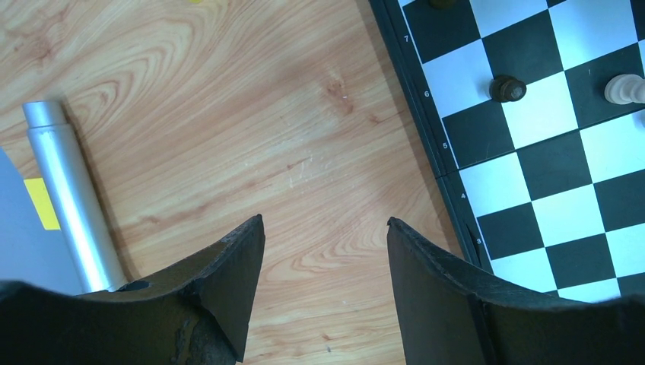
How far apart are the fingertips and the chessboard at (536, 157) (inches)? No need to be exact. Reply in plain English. The distance from the fingertips to the chessboard at (536, 157) is 6 inches.
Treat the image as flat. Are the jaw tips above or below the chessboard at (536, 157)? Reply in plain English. The jaw tips appear below the chessboard at (536, 157) in the image.
